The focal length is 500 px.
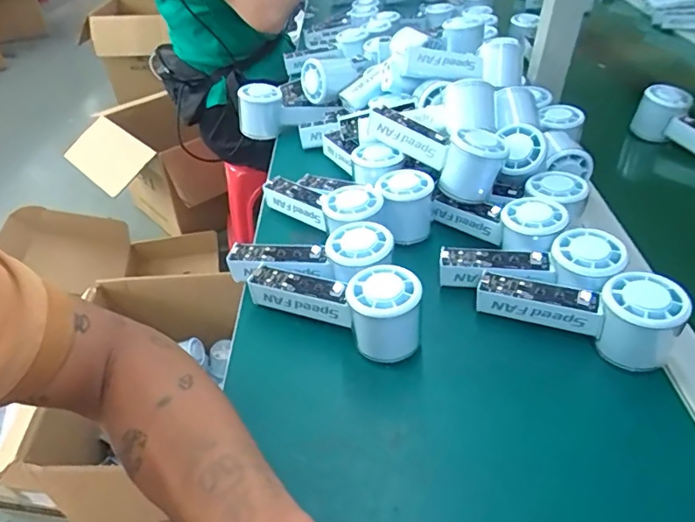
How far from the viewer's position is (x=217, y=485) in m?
0.265

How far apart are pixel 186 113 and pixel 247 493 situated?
3.626 ft

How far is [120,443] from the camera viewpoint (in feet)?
1.037

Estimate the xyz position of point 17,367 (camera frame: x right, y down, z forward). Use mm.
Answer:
(-184, 59, 281)

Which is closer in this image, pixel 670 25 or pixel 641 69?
pixel 670 25

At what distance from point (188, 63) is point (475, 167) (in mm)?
851

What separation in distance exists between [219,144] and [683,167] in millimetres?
951

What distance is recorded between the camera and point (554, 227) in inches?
17.27

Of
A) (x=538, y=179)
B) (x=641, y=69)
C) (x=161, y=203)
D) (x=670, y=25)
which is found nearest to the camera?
(x=538, y=179)

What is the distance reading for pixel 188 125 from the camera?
1255 millimetres

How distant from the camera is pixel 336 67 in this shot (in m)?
0.707

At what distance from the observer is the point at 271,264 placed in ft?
1.476

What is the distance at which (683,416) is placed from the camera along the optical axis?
1.202 feet

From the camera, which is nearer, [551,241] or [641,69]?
[551,241]

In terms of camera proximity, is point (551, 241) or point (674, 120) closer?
point (551, 241)

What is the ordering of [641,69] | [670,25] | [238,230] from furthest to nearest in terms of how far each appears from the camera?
[238,230] > [641,69] > [670,25]

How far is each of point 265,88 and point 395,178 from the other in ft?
0.901

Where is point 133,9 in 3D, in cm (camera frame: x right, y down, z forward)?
(-98.1, -115.4, 230.4)

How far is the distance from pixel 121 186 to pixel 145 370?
1.245 m

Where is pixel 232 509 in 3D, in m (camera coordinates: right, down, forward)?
(-0.057, 0.124, 0.250)

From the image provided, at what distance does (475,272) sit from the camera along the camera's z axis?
1.463 feet

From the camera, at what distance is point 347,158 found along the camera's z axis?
0.602m

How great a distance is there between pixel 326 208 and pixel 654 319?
0.929ft
